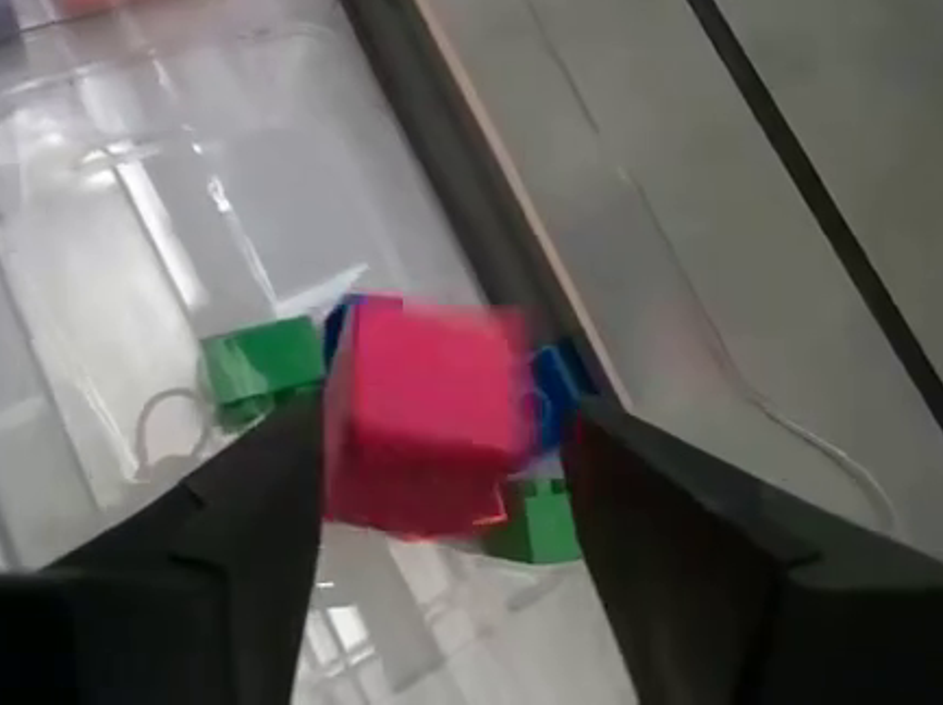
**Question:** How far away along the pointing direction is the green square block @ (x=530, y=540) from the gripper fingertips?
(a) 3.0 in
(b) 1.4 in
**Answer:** (a)

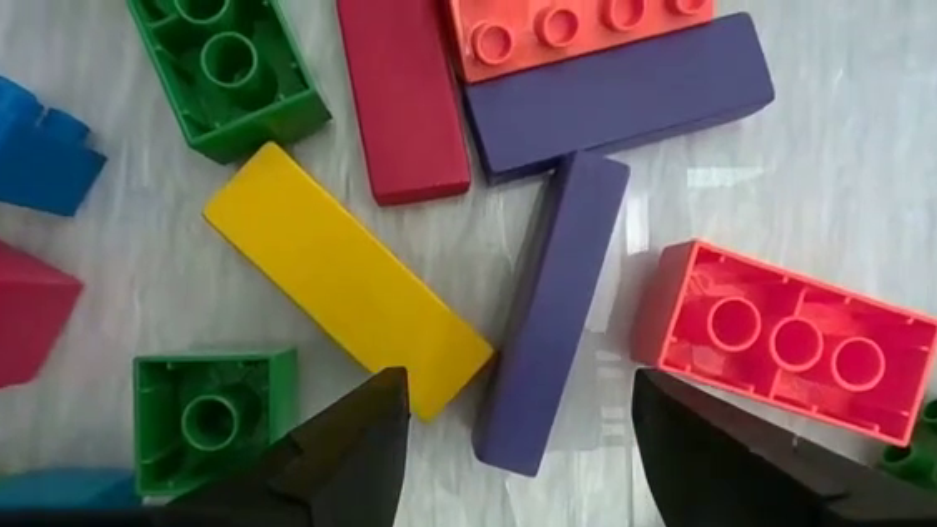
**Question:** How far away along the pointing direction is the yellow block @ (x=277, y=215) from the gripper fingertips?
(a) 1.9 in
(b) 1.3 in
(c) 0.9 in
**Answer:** (b)

